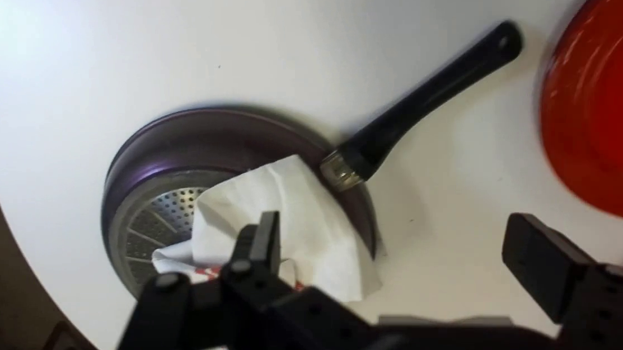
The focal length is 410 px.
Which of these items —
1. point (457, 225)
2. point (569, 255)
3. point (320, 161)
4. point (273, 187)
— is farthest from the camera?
point (457, 225)

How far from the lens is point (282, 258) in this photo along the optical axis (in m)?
0.365

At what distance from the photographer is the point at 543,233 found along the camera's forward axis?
137mm

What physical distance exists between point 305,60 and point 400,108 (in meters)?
0.099

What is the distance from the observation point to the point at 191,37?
0.384m

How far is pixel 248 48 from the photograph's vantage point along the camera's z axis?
382 millimetres

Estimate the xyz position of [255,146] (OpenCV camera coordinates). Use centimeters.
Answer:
(-5.1, -2.6, 37.5)

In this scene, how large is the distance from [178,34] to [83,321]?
1.407ft

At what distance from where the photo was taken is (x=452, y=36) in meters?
0.358

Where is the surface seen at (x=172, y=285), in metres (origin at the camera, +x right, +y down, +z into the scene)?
(-0.036, 0.029, 0.106)

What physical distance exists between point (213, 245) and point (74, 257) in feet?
0.872

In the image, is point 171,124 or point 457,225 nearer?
point 171,124

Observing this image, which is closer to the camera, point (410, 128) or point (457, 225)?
point (410, 128)

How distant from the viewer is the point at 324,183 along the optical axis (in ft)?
1.269

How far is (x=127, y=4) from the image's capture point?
37.6 centimetres

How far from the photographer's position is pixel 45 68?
1.348 ft

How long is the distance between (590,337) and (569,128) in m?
0.335

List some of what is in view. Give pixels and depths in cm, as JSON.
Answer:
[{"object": "cloth", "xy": [318, 231], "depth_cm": 35.4}]
